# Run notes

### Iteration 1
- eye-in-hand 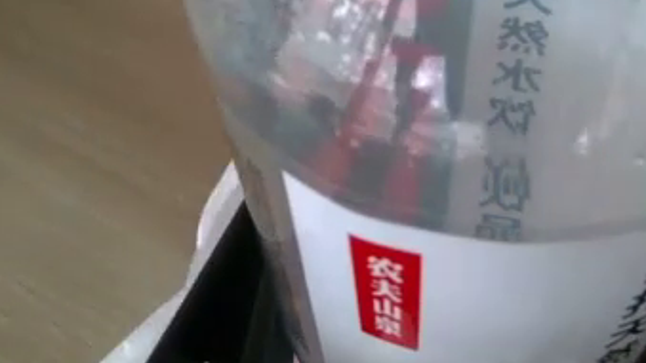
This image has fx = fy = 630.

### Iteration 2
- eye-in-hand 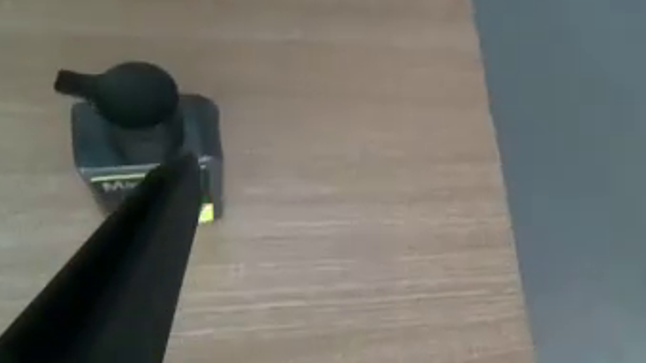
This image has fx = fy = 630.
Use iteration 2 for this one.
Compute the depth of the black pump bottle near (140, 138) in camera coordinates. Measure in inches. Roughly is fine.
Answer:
Roughly 12 inches

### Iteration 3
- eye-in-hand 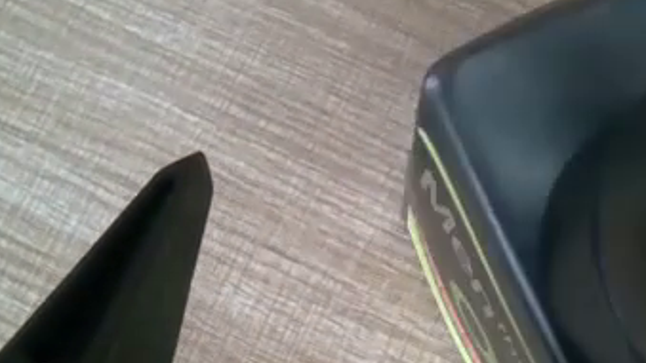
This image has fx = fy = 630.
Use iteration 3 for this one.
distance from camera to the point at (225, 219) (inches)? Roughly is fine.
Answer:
Roughly 7 inches

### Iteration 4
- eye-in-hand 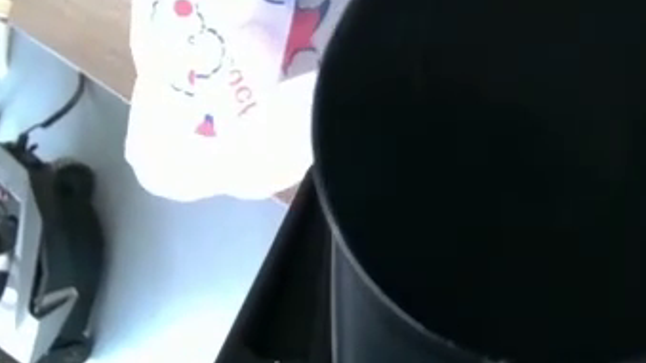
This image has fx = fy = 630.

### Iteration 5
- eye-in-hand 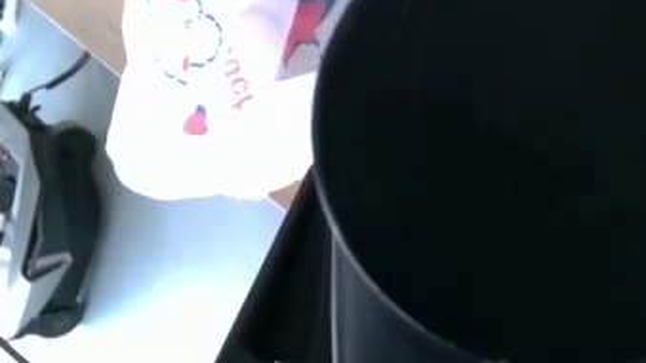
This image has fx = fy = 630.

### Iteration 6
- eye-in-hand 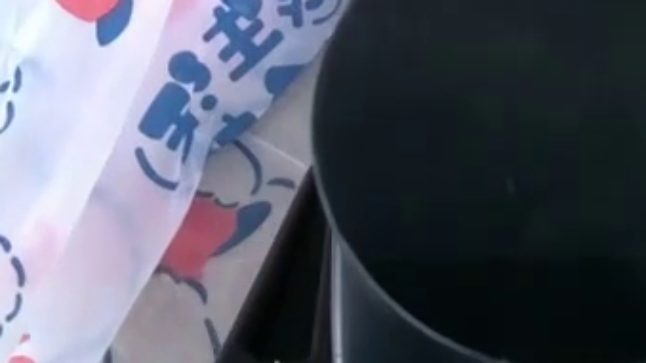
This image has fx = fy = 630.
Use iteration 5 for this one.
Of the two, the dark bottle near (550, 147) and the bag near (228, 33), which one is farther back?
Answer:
The bag
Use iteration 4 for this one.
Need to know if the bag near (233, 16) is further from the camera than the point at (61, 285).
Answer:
No
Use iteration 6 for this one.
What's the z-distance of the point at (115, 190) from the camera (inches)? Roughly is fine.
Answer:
Roughly 7 inches
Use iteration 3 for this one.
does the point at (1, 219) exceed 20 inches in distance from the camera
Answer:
No
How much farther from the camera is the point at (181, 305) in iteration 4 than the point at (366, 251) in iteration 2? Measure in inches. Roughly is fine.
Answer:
50 inches
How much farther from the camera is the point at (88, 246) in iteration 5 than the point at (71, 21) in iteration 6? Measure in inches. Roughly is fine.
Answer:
67 inches
